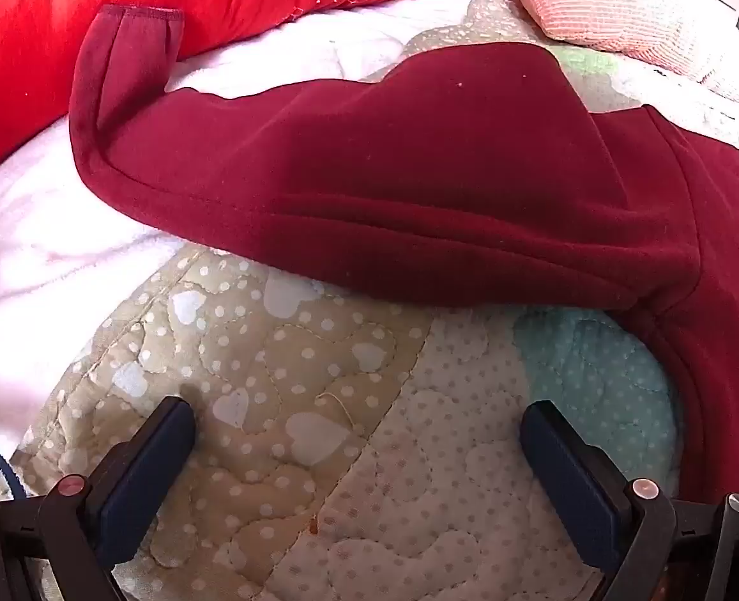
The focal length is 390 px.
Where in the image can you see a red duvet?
(11, 41)

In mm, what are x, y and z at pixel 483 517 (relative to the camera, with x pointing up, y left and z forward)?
(-53, -29, 84)

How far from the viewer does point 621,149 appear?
163 mm

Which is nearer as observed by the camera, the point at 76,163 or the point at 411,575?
the point at 411,575

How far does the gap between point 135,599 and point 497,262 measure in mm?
135

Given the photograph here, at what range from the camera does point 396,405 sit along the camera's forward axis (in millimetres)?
100

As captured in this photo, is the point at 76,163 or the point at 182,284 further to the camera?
the point at 76,163

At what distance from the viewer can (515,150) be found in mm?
120

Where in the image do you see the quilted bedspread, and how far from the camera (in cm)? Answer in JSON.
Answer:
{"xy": [299, 489], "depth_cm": 8.6}

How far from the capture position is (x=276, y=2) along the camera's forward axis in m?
0.26

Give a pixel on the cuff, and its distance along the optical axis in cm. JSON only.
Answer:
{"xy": [139, 41], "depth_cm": 17.3}

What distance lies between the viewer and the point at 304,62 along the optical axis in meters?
0.25

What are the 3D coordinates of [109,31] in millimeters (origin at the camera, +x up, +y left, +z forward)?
(162, 154, 154)

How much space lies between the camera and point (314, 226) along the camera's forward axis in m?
0.12

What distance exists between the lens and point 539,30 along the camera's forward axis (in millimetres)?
305

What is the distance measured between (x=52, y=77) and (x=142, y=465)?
0.26 metres

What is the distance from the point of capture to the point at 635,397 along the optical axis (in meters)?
0.10

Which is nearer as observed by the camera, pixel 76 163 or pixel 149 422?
pixel 149 422

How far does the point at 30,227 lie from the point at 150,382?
14.6 centimetres

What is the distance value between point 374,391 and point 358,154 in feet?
0.25
